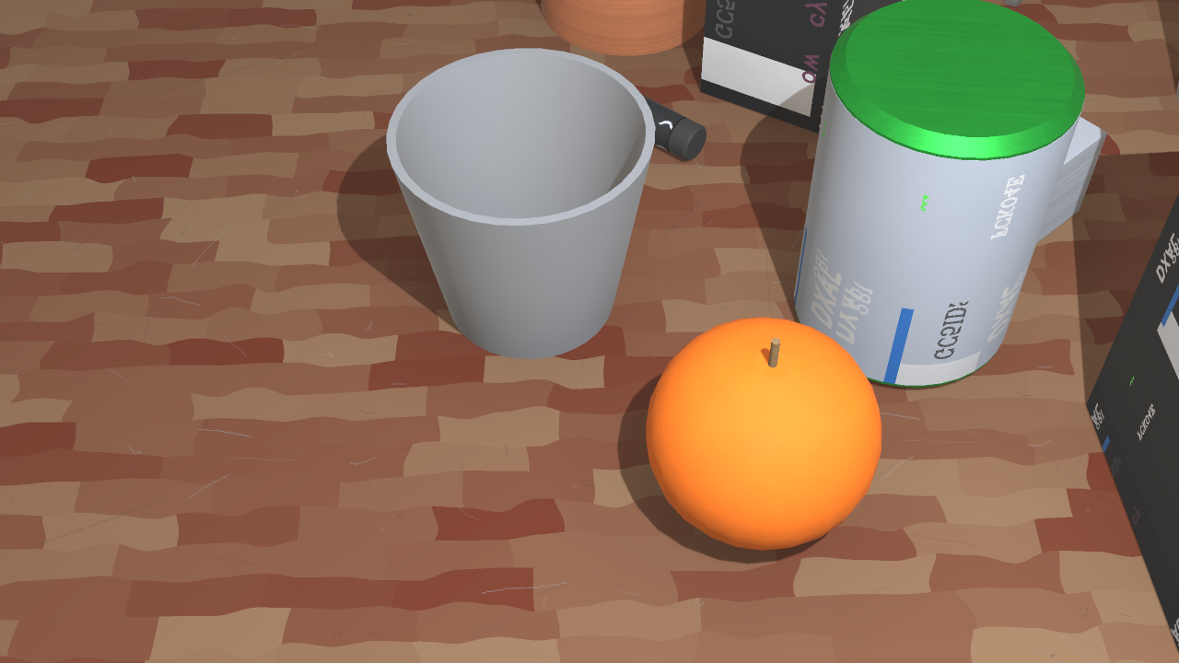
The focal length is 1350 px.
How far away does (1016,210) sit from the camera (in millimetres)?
395

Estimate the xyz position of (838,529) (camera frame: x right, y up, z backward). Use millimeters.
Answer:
(78, -62, -420)

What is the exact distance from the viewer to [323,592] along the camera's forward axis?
407 mm

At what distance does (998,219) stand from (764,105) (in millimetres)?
169

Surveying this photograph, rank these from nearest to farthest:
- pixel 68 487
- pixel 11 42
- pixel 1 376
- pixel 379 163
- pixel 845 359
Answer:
pixel 845 359 < pixel 68 487 < pixel 1 376 < pixel 379 163 < pixel 11 42

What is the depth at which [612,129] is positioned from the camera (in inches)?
17.92

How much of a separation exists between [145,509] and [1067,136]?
301 mm

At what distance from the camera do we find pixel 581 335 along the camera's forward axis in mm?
465

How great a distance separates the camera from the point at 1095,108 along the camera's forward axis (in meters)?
0.55

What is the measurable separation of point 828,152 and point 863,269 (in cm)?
3.9

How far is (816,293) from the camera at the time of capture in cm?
44.8

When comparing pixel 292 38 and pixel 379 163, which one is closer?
pixel 379 163

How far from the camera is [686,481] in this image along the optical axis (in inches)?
15.07

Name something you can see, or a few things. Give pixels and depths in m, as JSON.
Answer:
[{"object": "can", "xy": [932, 184], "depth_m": 0.384}]

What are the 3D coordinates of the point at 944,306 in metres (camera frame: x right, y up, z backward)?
(0.111, 0.008, -0.421)

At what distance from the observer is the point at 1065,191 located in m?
0.49

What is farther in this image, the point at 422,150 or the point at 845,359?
the point at 422,150

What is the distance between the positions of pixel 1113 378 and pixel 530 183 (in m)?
0.21
